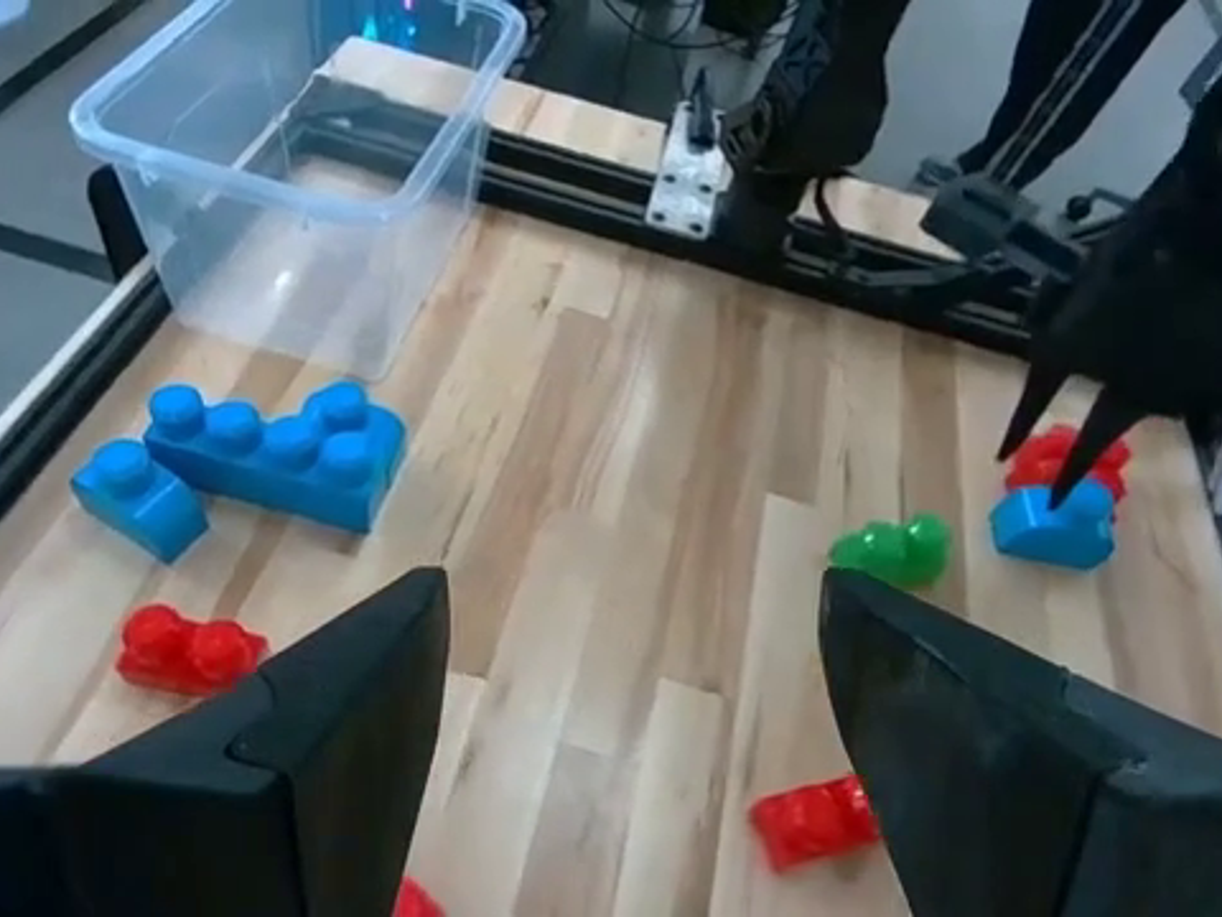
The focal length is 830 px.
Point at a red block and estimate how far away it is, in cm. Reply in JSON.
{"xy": [187, 658], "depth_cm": 38.6}
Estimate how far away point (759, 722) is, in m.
0.439
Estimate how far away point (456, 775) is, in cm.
40.0
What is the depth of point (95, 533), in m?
0.444
